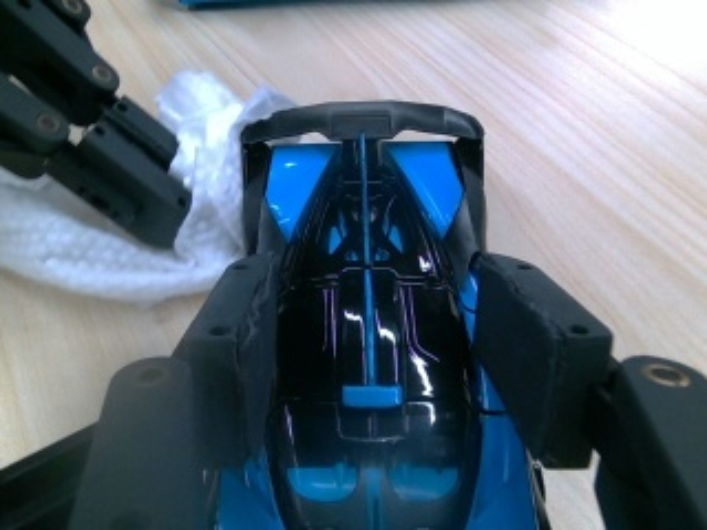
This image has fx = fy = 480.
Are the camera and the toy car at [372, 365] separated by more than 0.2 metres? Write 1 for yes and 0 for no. 0
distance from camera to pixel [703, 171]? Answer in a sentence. The range from the camera to pixel [703, 171] is 0.174 metres.
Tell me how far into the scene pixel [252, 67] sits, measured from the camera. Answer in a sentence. From the viewpoint of this photo, pixel [252, 67] is 0.209 metres away.
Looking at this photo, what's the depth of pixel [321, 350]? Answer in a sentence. The distance from the camera to pixel [321, 350] is 0.088 metres.
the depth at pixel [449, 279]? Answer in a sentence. The depth at pixel [449, 279] is 0.098 metres.
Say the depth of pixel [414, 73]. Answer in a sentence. The z-distance from the camera to pixel [414, 73] is 0.205 metres.
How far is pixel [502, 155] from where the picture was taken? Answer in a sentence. Pixel [502, 155] lies at roughly 0.179 metres from the camera.
